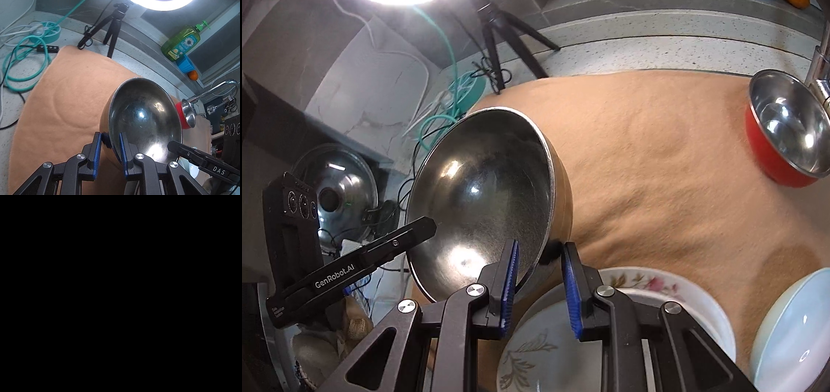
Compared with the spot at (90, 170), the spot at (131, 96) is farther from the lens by 4 inches.
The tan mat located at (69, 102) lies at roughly 8 inches from the camera.
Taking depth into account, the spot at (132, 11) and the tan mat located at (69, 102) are 18 inches apart.
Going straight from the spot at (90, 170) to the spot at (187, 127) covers 14 inches.
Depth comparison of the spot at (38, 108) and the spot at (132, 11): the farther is the spot at (132, 11).
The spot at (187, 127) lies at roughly 12 inches from the camera.
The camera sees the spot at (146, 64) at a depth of 19 inches.
